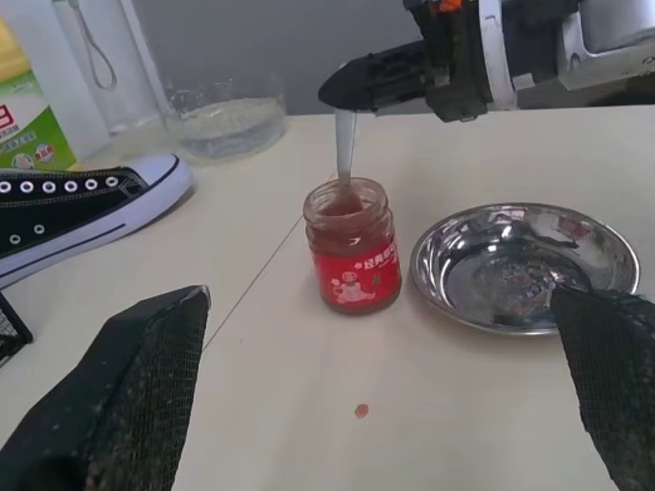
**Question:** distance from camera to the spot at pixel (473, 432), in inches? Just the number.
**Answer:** 10

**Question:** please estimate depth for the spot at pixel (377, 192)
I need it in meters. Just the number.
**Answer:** 0.31

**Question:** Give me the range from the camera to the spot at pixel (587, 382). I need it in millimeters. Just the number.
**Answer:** 85

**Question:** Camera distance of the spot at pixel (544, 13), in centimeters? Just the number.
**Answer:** 23

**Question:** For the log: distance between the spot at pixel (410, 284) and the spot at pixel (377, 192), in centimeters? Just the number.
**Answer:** 8

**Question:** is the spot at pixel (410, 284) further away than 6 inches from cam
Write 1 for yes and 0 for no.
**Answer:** 1

